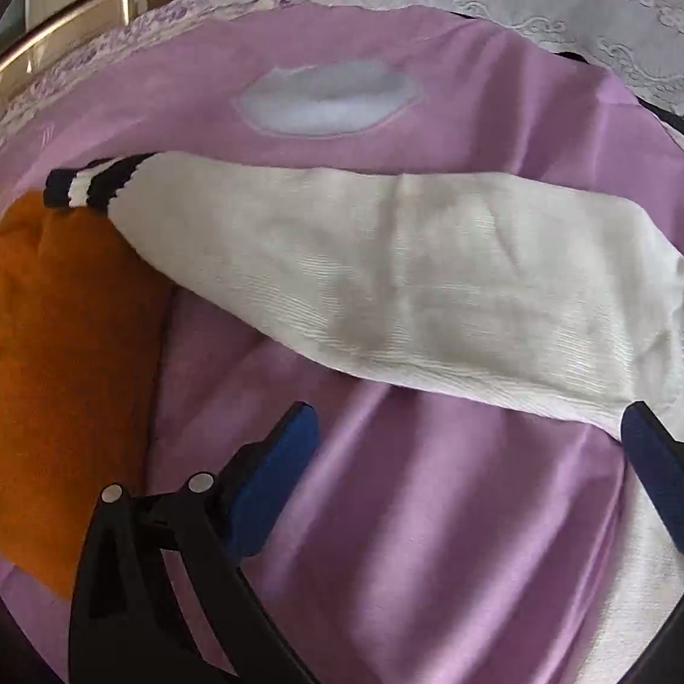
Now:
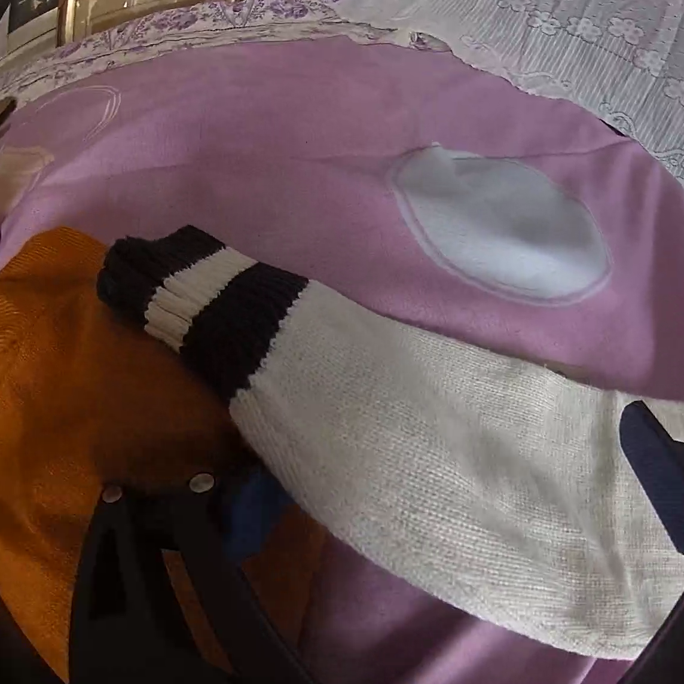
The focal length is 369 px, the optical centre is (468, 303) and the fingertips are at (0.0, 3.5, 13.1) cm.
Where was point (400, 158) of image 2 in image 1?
[246, 85]
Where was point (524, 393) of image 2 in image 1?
[315, 185]
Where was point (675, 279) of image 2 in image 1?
[499, 100]
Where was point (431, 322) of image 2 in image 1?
[248, 162]
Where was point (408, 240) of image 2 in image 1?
[241, 127]
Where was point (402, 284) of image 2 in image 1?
[232, 150]
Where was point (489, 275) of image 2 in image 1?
[301, 129]
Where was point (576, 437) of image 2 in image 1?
[360, 208]
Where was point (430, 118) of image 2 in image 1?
[278, 53]
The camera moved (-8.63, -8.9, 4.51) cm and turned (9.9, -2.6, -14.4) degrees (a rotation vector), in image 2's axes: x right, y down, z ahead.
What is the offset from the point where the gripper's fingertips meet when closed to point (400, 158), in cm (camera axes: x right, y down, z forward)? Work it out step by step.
Match in image 1: (246, 85)
Lens distortion: too large to triangulate
Depth ≈ 22.2 cm
Right of the camera ≈ -4.4 cm
Down from the camera ≈ -9.3 cm
Offset = (right, down, depth) − fingertips = (-4.4, -9.3, 22.2) − (0.0, 3.5, 13.1) = (-4.4, -12.8, 9.1) cm
If I closed now, would that point be between the fingertips? no
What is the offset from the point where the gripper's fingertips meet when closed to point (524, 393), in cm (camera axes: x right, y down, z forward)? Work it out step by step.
Match in image 1: (315, 185)
Lens distortion: too large to triangulate
Depth ≈ 15.2 cm
Right of the camera = (x − centre x) × depth ÷ focal length = (524 − 468) × 15.2 ÷ 369 = 2.3 cm
Down from the camera = (y − centre y) × depth ÷ focal length = (393 − 303) × 15.2 ÷ 369 = 3.7 cm
Offset = (right, down, depth) − fingertips = (2.3, 3.7, 15.2) − (0.0, 3.5, 13.1) = (2.3, 0.2, 2.1) cm
If I closed now, would that point be between the fingertips? no
